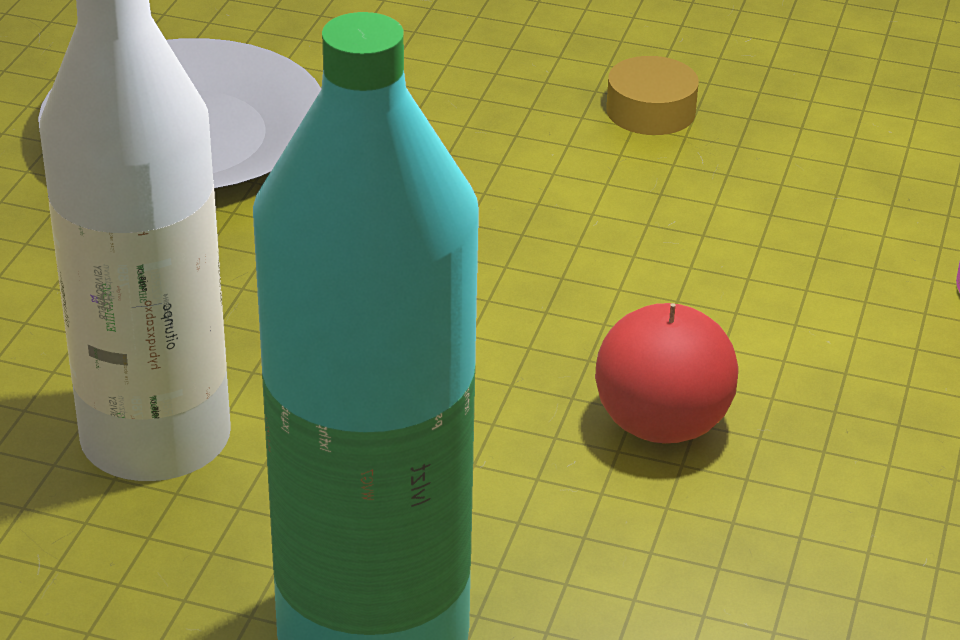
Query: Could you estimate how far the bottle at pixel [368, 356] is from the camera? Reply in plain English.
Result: It's roughly 81.5 centimetres from the lens.
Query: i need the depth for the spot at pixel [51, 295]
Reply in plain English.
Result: Somewhere near 116.0 centimetres.
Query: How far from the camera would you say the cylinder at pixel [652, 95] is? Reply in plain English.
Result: Its depth is about 129.2 centimetres.
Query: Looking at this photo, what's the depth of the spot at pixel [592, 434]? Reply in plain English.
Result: Looks like 107.7 centimetres.
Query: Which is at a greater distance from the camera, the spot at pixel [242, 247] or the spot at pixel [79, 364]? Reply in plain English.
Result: the spot at pixel [242, 247]
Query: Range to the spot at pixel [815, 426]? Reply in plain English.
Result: It's about 108.5 centimetres away.
